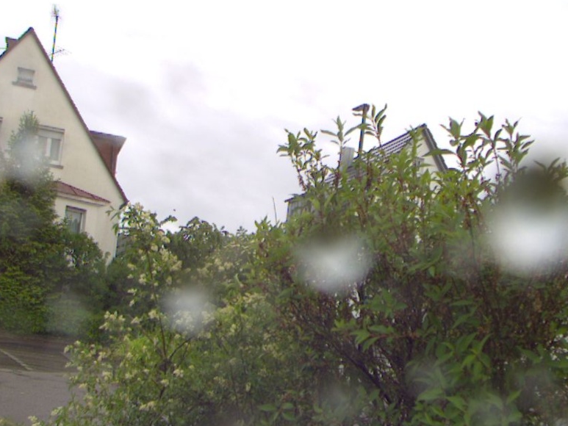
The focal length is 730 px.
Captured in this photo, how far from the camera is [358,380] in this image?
2.59 metres

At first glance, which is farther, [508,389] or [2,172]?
[2,172]

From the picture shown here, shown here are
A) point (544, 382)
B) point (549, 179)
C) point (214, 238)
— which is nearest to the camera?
point (544, 382)

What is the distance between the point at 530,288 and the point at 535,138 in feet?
1.54

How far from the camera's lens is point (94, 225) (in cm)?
2806

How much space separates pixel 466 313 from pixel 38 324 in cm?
2380

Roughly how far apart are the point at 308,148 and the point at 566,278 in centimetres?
101

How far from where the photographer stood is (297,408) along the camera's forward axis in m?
2.77

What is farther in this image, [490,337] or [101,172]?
[101,172]

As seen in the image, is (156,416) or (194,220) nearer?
(156,416)

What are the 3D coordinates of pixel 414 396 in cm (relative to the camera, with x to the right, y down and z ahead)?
(44, 60, 243)

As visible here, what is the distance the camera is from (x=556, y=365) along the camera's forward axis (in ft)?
6.43

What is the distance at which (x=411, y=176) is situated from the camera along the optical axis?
2.65 m

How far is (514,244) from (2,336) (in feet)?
79.5

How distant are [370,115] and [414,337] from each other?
29.7 inches

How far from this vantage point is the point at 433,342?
7.18 ft

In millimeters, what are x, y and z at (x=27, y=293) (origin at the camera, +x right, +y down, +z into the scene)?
(-8640, 2599, 23916)

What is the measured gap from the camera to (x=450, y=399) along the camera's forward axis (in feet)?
6.42

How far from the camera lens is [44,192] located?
25.0 m

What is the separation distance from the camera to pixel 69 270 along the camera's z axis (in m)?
24.9

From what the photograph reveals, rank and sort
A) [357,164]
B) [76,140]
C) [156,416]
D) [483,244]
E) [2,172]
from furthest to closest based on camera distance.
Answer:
[76,140] > [2,172] > [156,416] > [357,164] > [483,244]

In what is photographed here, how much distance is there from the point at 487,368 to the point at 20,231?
24.4 meters

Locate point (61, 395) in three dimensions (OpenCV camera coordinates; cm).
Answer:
(-305, 238, 955)
